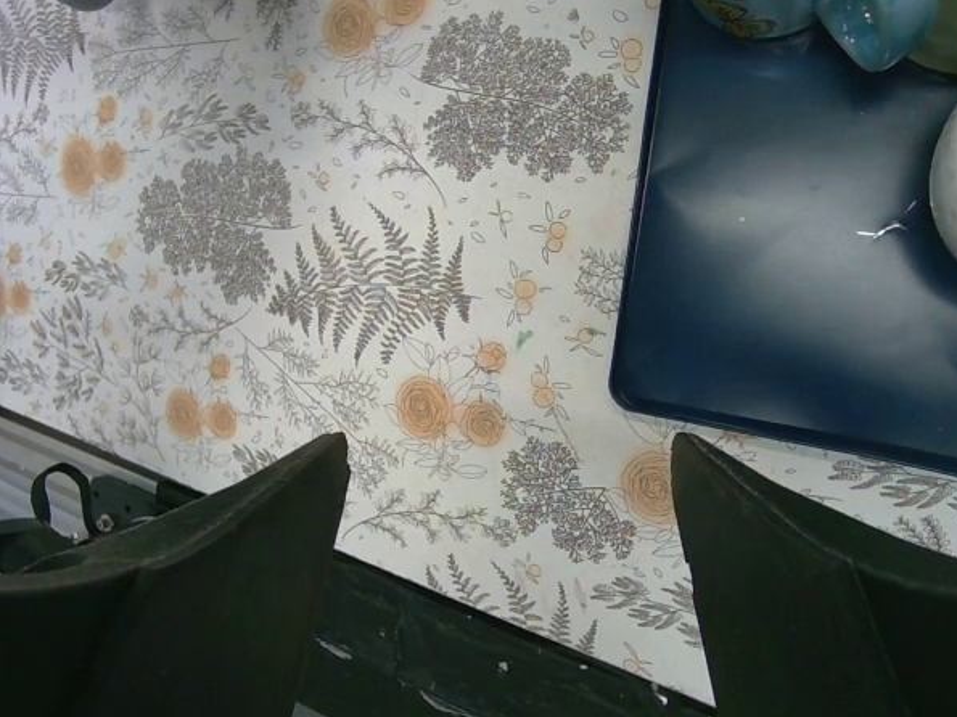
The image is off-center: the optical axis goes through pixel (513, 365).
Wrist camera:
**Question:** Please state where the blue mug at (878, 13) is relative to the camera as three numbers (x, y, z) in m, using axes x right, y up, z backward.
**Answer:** (0.120, 0.115, -0.205)

